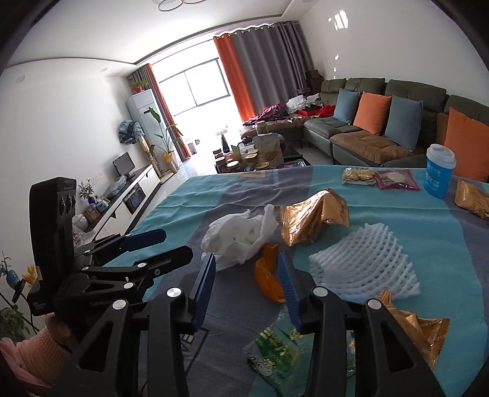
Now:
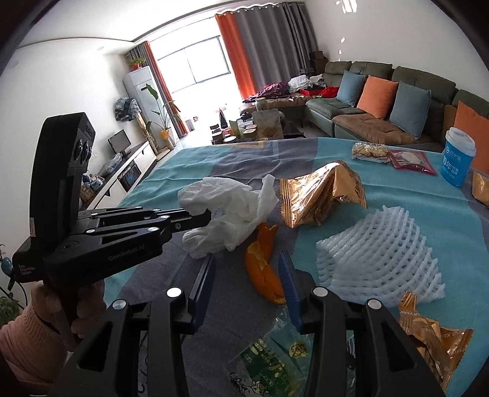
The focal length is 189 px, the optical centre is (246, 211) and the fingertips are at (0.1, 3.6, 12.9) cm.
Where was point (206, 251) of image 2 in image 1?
[223, 265]
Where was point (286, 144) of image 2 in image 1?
[285, 173]
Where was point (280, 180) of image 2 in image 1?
[280, 206]
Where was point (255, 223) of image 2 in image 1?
[260, 243]
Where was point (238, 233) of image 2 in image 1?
[246, 250]
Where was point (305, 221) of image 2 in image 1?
[300, 240]
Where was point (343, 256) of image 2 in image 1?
[328, 265]
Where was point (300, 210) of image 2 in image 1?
[296, 232]
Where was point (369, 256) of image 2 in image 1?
[350, 264]
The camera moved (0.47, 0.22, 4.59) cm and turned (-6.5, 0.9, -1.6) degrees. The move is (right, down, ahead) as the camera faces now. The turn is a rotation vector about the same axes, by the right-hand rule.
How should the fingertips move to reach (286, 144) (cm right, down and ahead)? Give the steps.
Match in image 1: (285, 173)
Lens distortion: small
With the camera's turn undone = (285, 173) rotated by (6.5, -0.9, 1.6) degrees = (284, 151)
Disparity in y = 151 - 144 = 7 px, too small to triangulate
Depth ≈ 31.1 cm
Right of the camera ≈ 7.0 cm
Down from the camera ≈ -11.7 cm
From the fingertips = (right, down, depth) - fingertips = (7.0, -11.7, 31.1) - (0.1, 3.6, 12.9) = (6.9, -15.3, 18.2) cm
Between the fingers? no
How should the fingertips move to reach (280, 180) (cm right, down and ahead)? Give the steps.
Match in image 1: (280, 206)
Lens distortion: small
With the camera's turn undone = (280, 206) rotated by (6.5, -0.9, 1.6) degrees = (278, 185)
Disparity in y = 185 - 180 = 5 px, too small to triangulate
Depth ≈ 22.7 cm
Right of the camera = (x - centre x) × depth / focal length = (280 - 246) × 22.7 / 189 = 4.1 cm
Down from the camera = (y - centre y) × depth / focal length = (180 - 211) × 22.7 / 189 = -3.7 cm
From the fingertips = (right, down, depth) - fingertips = (4.1, -3.7, 22.7) - (0.1, 3.6, 12.9) = (4.0, -7.3, 9.8) cm
Between the fingers? no
